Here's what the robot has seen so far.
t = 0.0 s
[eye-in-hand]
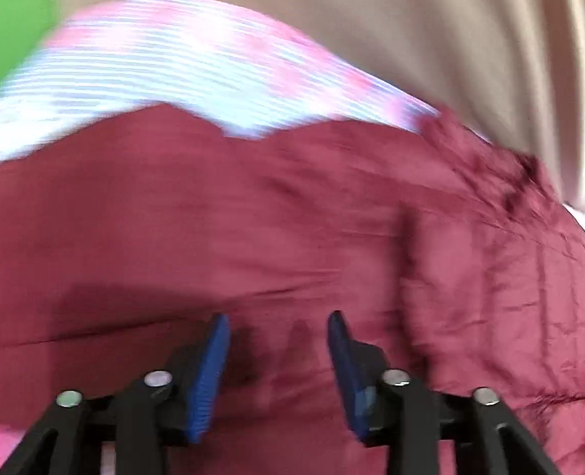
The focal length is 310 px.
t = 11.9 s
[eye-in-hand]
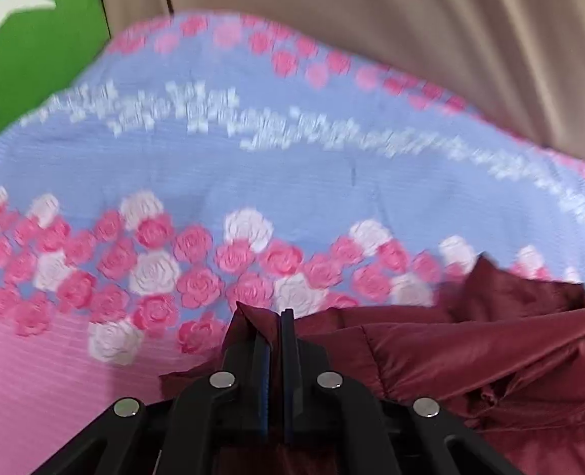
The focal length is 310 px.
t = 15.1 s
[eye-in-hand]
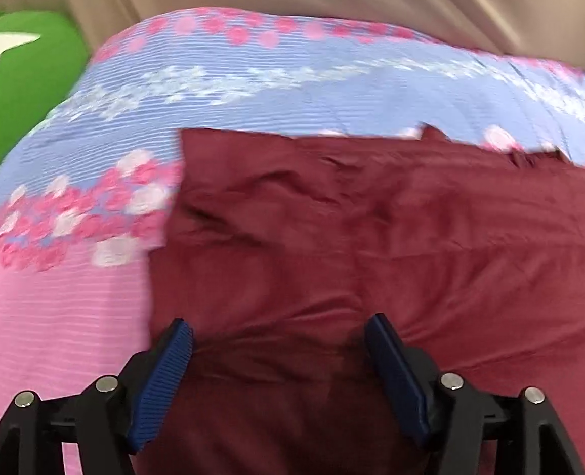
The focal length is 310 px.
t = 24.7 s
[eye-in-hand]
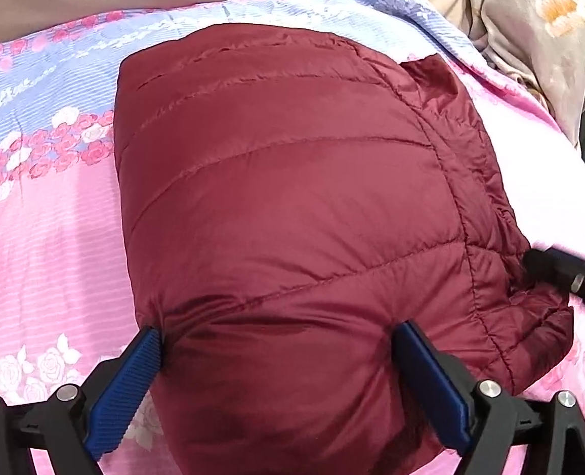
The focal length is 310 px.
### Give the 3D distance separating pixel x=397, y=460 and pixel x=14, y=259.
0.270 m

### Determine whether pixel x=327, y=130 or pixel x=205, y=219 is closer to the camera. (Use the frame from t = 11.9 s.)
pixel x=205, y=219

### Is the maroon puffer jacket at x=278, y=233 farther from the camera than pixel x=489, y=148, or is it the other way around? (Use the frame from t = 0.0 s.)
pixel x=489, y=148

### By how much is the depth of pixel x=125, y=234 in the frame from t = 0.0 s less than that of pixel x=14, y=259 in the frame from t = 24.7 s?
0.032 m

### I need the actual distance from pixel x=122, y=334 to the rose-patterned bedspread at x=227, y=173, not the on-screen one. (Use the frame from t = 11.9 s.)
0.162 m

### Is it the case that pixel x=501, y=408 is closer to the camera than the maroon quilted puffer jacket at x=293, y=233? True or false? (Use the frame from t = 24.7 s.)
true

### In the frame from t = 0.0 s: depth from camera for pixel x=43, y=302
0.114 m

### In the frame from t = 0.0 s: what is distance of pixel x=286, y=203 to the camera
0.186 m

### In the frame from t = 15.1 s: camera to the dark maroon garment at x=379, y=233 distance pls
0.153 m

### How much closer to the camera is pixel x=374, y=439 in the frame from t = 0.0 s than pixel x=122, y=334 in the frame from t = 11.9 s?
0.093 m

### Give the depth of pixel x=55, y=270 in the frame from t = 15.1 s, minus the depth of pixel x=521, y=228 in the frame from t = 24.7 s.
-0.043 m

